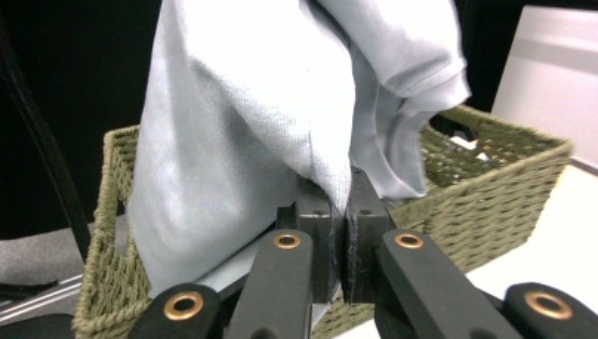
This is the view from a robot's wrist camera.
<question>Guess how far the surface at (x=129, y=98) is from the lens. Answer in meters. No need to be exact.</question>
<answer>~1.01 m</answer>
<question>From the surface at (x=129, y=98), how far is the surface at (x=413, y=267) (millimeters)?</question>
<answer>~1123 mm</answer>
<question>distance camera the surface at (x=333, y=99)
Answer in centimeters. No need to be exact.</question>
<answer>~10 cm</answer>
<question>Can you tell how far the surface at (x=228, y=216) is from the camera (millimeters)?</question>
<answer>~126 mm</answer>
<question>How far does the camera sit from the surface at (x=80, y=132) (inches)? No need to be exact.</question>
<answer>~39 in</answer>
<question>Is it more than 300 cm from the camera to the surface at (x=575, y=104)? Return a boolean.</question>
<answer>false</answer>
